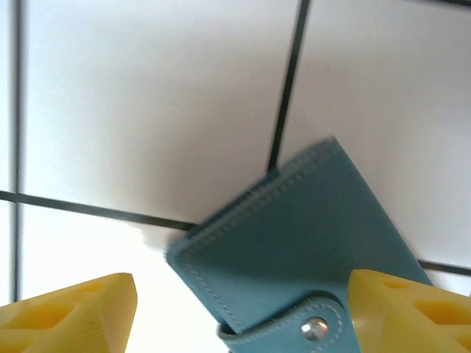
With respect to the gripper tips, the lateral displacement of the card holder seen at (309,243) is 2.6 centimeters to the right.
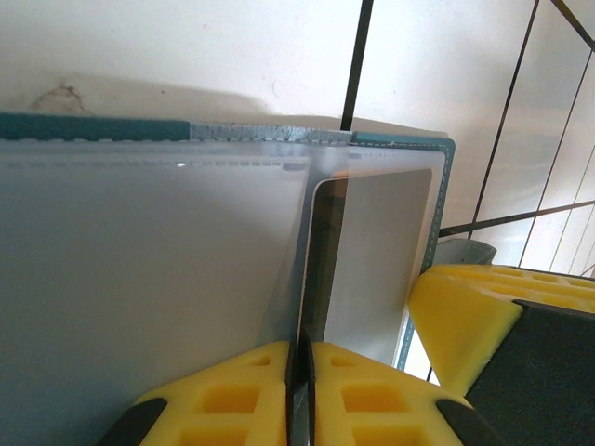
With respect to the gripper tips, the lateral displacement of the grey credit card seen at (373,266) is 2.0 centimeters to the right.
